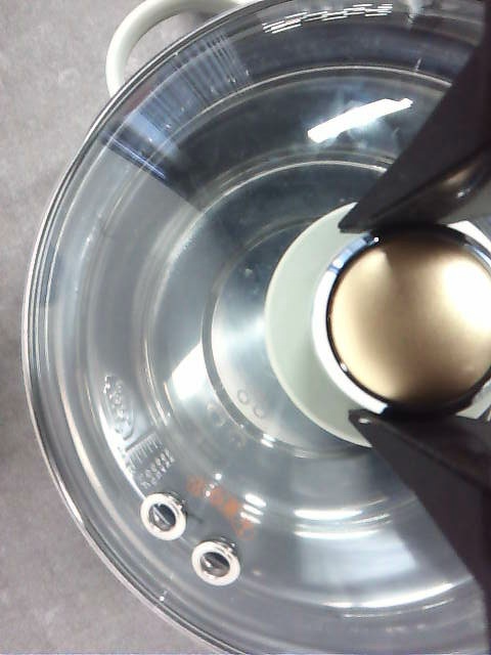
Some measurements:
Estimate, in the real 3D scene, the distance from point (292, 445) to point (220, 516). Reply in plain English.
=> Straight line: 0.080m.
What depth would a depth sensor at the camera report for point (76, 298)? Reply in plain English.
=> Looks like 0.191m.
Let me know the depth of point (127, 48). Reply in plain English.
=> The depth is 0.191m.
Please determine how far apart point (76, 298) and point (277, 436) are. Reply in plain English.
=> Roughly 0.139m.
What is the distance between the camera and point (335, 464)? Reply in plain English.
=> About 0.259m.
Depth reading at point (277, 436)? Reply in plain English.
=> Its depth is about 0.266m.
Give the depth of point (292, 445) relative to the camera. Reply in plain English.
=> 0.266m or so.
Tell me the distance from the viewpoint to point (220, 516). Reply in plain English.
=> Depth: 0.196m.
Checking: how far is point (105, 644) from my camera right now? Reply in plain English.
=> Approximately 0.299m.
